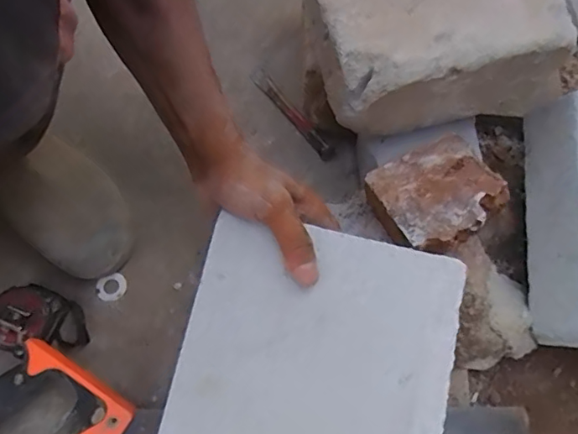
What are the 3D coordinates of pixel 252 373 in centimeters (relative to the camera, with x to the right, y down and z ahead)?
(-2.6, 11.1, 37.0)

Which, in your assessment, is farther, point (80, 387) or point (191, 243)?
point (191, 243)

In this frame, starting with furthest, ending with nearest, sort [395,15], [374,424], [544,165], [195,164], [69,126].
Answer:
[69,126] → [544,165] → [395,15] → [195,164] → [374,424]

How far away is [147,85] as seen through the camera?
1.360 ft

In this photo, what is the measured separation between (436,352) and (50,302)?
372 millimetres

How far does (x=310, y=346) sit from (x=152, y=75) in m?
0.24

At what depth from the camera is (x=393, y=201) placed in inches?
18.55

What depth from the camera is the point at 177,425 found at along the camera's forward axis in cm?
35.6

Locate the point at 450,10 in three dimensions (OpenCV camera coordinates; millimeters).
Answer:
(144, -184, 464)

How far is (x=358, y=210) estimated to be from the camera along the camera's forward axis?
1.811 feet

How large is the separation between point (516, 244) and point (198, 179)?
0.41 meters

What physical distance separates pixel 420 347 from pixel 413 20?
0.28m

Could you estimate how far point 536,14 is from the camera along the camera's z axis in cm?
46.5

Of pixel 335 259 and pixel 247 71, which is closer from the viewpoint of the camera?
pixel 335 259

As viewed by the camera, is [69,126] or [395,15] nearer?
[395,15]

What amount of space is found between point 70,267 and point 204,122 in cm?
24.2

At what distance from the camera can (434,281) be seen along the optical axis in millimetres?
392

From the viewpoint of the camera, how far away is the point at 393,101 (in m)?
0.46

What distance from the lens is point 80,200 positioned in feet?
1.79

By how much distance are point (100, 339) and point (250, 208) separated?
0.27m

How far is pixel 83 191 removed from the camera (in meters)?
0.55

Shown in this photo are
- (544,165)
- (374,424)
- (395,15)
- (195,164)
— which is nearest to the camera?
(374,424)

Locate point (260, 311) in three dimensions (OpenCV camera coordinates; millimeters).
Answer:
(-21, 69, 381)
